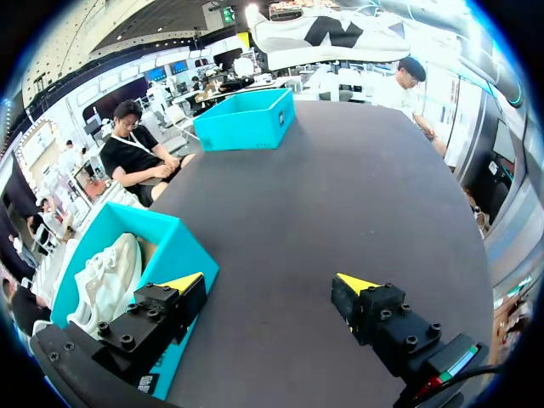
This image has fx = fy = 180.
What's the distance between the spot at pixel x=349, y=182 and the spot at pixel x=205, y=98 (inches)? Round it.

96 inches

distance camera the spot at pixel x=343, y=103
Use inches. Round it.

34 inches

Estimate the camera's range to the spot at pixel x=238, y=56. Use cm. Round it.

446 centimetres

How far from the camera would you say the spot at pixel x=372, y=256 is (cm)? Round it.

28 centimetres

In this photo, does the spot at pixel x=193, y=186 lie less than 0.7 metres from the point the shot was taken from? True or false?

true

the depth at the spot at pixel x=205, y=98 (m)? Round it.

2.03 metres

